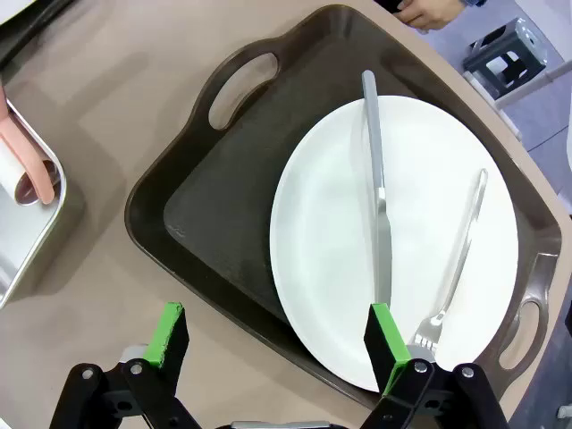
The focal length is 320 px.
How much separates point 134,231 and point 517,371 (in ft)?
1.407

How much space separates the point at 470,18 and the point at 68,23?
205.2 centimetres

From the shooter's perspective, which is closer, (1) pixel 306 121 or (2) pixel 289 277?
(2) pixel 289 277

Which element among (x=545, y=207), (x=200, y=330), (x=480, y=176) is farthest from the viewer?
(x=545, y=207)

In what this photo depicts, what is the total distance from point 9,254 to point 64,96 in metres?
0.146

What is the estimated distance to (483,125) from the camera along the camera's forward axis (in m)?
0.306

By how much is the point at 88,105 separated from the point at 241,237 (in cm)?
17.7

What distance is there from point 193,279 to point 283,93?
0.169 meters

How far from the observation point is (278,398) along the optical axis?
0.232 m

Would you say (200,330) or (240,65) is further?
(240,65)

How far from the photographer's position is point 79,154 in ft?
0.731

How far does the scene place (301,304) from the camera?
9.13 inches

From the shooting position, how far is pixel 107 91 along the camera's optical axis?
0.764ft

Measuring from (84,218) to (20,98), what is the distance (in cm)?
14.7

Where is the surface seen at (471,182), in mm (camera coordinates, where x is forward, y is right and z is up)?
(289, 186, 37)

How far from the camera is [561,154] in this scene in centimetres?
144.1

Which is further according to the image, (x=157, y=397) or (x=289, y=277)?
(x=289, y=277)

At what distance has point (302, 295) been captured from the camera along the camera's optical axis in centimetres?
23.5

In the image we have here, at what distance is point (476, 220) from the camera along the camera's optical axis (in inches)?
11.12

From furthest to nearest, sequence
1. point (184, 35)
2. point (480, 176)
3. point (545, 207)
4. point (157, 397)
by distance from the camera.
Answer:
point (545, 207) → point (480, 176) → point (184, 35) → point (157, 397)

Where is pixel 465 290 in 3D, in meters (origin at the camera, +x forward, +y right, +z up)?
(0.272, 0.170, -0.067)

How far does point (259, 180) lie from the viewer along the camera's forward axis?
25.0 centimetres

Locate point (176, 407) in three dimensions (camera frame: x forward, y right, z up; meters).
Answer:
(0.075, -0.031, -0.052)
